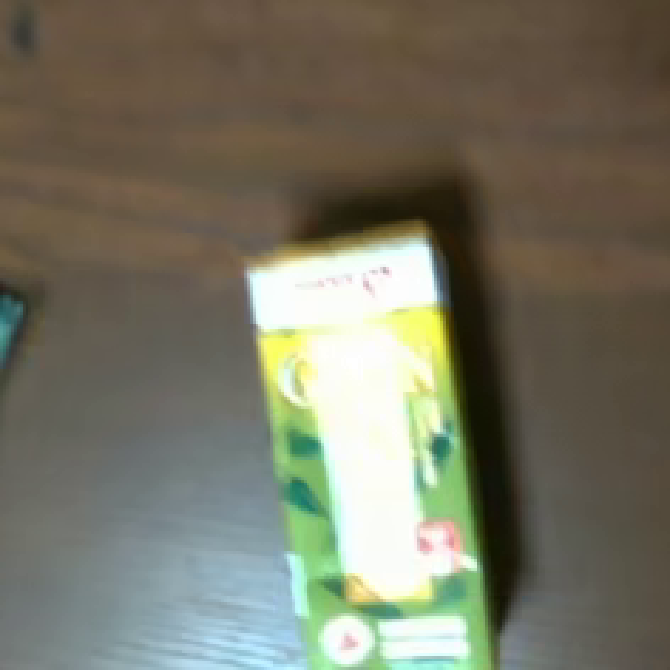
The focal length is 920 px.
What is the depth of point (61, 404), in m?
0.331
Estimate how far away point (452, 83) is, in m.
0.284
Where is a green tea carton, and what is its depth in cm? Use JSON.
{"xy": [344, 296], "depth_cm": 26.2}
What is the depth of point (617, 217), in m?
0.275
